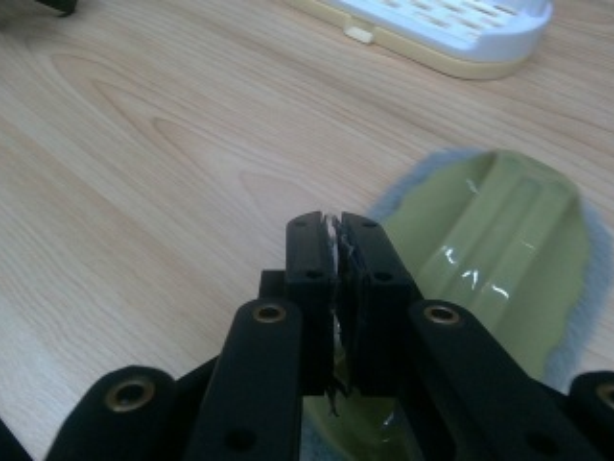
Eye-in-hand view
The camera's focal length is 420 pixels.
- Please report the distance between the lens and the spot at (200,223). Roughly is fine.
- 0.18 metres
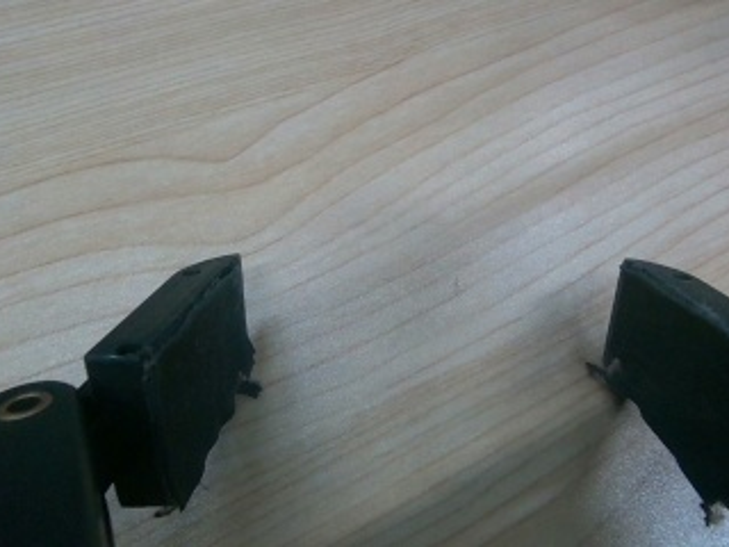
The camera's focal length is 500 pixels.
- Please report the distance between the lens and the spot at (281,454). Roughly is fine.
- 0.10 metres
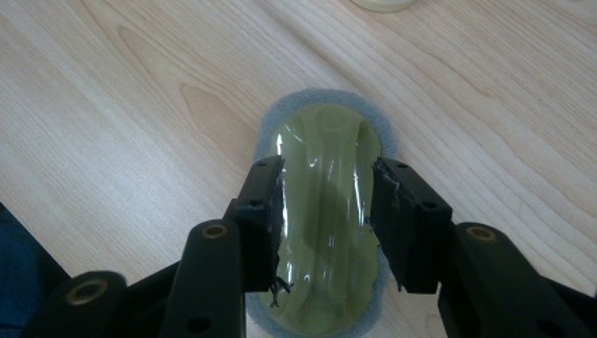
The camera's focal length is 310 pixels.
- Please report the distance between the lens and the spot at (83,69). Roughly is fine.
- 0.20 metres
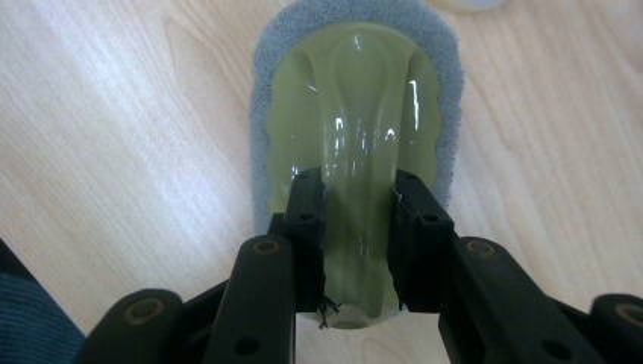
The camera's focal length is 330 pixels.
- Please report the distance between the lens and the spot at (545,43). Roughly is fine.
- 0.19 metres
